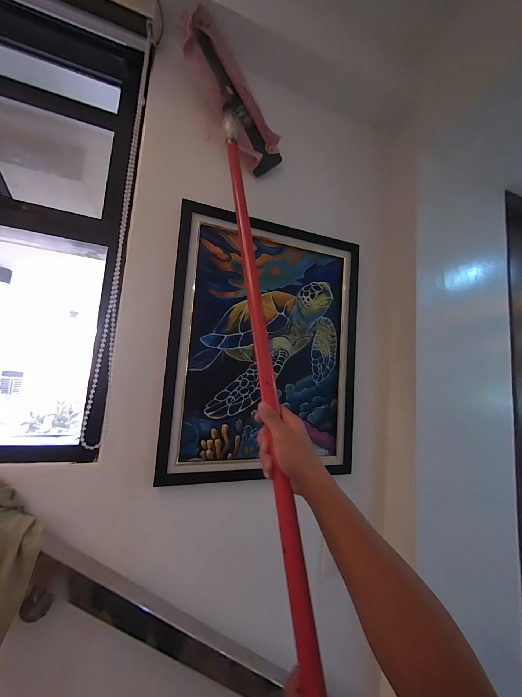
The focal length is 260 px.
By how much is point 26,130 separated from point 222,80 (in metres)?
0.700

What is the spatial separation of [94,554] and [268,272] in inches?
30.58

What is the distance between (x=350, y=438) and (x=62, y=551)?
721 mm

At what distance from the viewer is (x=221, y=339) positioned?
688 millimetres

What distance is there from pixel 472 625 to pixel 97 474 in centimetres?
133.7

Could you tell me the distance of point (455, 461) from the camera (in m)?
1.069

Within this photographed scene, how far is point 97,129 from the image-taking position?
100.2 centimetres

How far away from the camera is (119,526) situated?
0.581 metres

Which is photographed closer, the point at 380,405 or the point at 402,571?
the point at 402,571

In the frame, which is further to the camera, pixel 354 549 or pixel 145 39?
pixel 145 39

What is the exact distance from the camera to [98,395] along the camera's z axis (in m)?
0.554

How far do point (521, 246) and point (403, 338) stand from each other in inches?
37.29

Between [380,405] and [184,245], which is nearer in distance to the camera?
[184,245]

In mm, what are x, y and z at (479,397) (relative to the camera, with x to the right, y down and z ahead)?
(844, 191, 1009)

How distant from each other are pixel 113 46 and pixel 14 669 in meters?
1.702

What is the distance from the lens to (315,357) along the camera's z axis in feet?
2.528

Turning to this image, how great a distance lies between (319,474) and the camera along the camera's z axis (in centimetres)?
30.6

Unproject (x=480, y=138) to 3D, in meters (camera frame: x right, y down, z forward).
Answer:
(0.703, -0.674, 0.837)

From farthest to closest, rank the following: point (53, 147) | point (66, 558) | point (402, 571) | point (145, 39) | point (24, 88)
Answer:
point (53, 147)
point (24, 88)
point (145, 39)
point (66, 558)
point (402, 571)

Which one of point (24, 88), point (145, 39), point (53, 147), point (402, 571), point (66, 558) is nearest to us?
point (402, 571)

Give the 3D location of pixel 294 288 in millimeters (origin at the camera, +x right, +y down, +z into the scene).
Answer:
(99, -175, 764)

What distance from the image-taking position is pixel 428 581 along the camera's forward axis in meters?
1.054

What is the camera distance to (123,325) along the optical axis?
652 mm
